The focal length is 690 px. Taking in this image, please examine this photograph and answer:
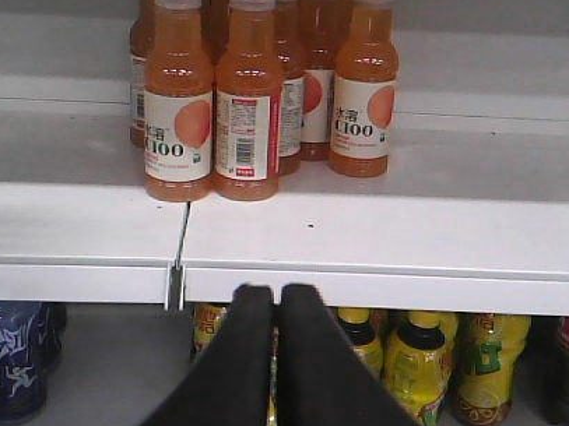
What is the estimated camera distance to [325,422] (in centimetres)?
7.8

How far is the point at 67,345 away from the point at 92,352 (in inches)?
1.41

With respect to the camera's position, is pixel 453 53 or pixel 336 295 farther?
pixel 453 53

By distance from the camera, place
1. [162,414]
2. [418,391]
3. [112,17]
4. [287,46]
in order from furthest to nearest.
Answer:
[112,17] > [418,391] > [287,46] > [162,414]

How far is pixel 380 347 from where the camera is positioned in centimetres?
70.5

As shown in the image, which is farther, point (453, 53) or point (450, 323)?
point (453, 53)

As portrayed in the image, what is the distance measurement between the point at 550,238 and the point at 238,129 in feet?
0.98

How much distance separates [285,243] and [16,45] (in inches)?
17.41

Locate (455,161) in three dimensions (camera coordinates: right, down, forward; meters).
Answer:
(0.192, -0.059, 0.782)

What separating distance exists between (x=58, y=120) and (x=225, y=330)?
76.9 centimetres

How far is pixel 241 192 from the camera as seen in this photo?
2.145 ft

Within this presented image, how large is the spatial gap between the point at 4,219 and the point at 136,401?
0.33 m

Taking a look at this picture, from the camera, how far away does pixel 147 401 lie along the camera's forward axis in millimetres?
839

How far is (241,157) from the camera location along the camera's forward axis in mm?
638

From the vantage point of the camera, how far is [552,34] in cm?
82.9

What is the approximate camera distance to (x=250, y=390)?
85mm

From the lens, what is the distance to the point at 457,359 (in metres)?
0.81

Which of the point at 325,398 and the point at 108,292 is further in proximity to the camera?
the point at 108,292

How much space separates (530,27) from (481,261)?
37.8 cm

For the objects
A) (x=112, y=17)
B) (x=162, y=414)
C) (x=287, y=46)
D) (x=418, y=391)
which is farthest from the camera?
(x=112, y=17)

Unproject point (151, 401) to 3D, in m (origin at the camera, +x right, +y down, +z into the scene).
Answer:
(-0.157, 0.222, 0.840)

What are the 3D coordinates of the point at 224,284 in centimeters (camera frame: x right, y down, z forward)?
(-4.8, 5.7, 56.1)

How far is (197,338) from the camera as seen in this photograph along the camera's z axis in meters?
0.73
